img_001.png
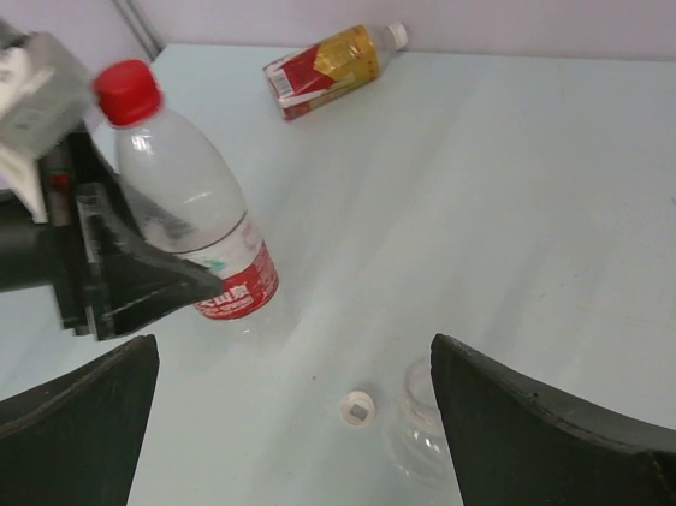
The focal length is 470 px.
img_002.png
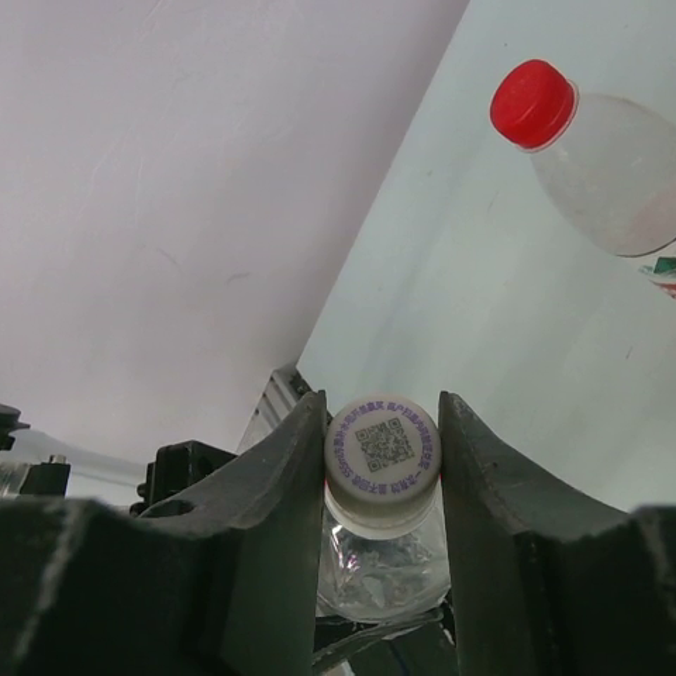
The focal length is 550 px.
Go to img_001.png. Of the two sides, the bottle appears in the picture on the left.
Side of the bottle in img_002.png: right.
